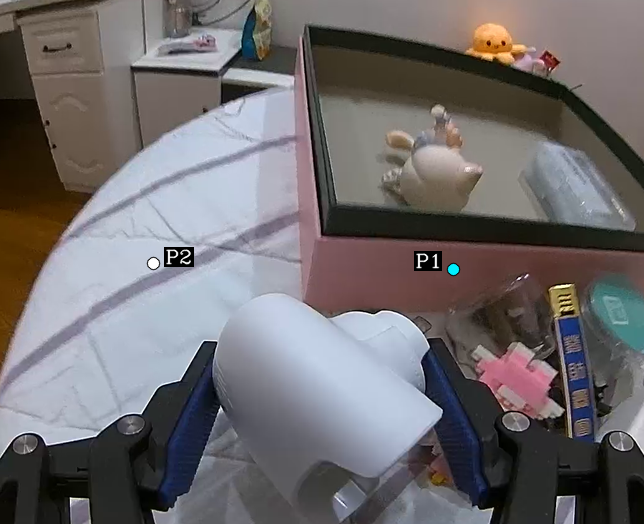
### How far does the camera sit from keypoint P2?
Around 17 cm.

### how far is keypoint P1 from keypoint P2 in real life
Around 13 cm.

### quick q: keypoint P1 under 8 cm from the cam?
No

